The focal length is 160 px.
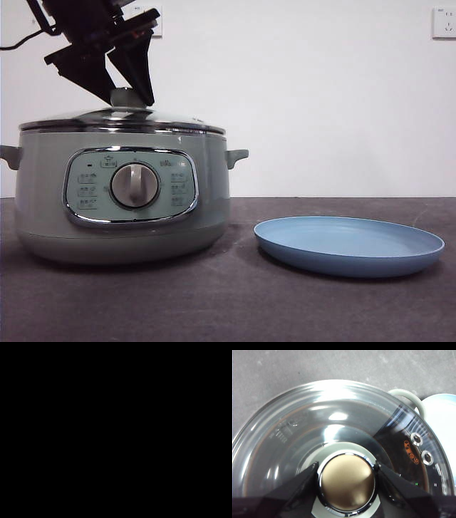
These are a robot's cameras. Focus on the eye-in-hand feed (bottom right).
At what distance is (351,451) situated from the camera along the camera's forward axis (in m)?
0.112

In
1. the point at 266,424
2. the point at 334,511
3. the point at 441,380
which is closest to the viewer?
the point at 334,511

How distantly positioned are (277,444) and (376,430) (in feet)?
0.402

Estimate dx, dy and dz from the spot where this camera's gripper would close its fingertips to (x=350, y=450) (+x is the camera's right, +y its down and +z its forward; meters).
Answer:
(0.003, -0.015, -0.020)

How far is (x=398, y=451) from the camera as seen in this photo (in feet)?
0.641

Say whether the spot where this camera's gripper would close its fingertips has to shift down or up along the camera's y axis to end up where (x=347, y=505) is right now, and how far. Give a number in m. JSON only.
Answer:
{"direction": "down", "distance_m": 0.020}

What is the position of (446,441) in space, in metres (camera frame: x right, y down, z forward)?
(0.219, 0.016, 0.350)

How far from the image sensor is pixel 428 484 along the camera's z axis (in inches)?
6.91

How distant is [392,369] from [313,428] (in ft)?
0.966

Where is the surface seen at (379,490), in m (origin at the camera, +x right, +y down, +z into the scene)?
(0.025, 0.043, 0.120)

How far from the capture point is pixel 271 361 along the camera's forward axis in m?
0.364

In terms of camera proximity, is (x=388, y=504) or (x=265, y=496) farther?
(x=388, y=504)

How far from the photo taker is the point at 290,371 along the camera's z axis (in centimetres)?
36.1

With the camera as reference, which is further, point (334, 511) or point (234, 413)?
point (234, 413)

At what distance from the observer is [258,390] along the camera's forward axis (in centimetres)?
34.0

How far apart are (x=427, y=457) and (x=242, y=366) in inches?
16.01

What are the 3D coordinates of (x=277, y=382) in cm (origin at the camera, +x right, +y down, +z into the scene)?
(-15.2, -11.4, 35.0)

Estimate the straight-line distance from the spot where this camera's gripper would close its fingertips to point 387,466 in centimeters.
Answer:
8.9

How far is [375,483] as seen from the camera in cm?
11.0

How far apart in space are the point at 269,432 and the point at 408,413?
165 millimetres

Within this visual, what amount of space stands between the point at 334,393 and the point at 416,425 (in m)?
0.106

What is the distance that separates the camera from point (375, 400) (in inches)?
7.85

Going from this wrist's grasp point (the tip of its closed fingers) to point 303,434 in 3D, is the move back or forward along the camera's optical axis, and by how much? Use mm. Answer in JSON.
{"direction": "forward", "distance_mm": 65}

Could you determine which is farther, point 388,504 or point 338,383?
point 338,383

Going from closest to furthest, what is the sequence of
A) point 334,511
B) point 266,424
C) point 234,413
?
point 334,511 → point 266,424 → point 234,413

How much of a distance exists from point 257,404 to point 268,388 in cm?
4.2

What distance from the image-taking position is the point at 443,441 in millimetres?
350
